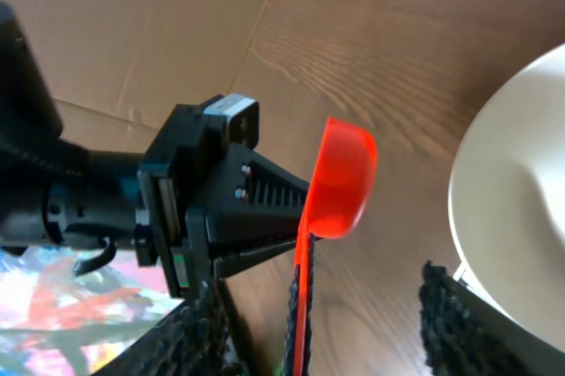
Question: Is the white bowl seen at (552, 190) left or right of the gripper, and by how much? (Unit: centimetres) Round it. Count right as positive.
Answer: 16

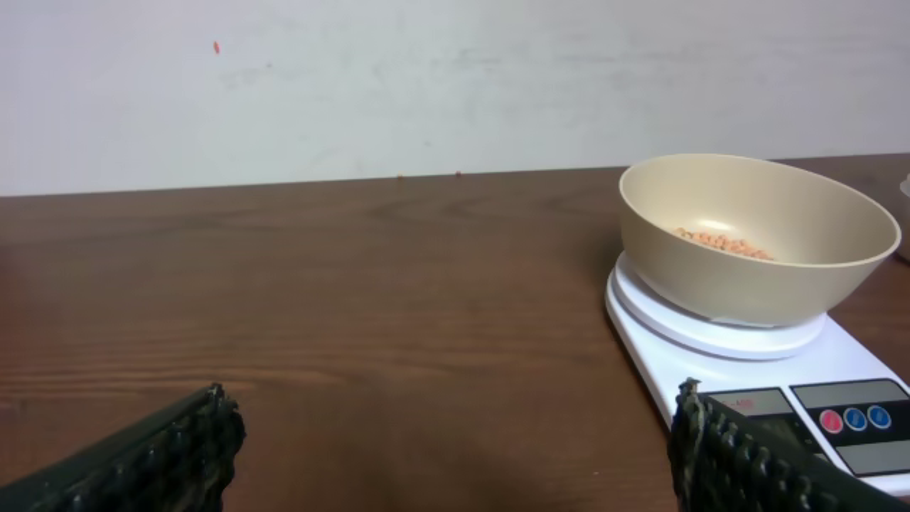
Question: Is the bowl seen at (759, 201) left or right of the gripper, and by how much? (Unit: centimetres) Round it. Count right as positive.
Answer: 24

